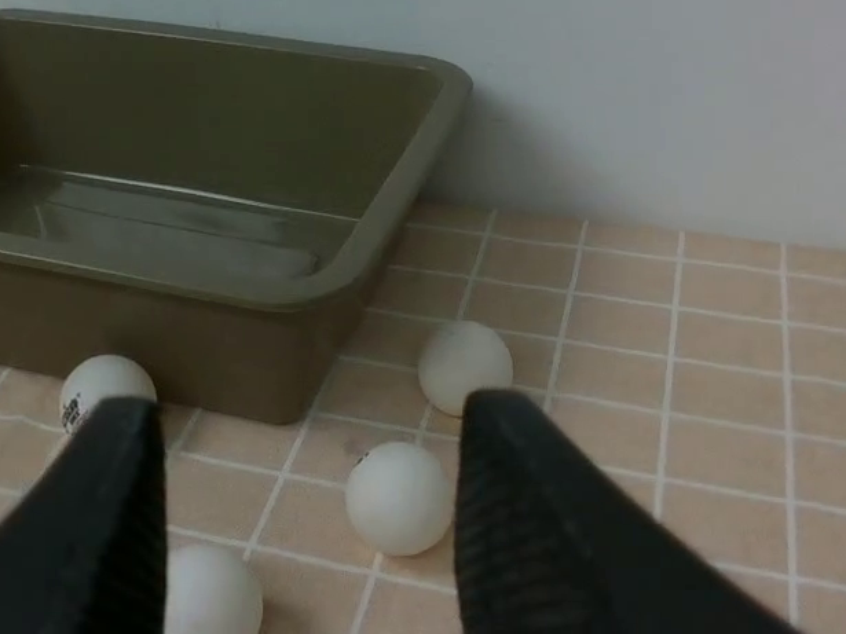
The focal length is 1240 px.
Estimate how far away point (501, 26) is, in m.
0.637
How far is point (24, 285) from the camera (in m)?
0.523
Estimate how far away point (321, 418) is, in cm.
54.0
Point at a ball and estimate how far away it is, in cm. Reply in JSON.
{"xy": [398, 487], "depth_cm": 45.2}
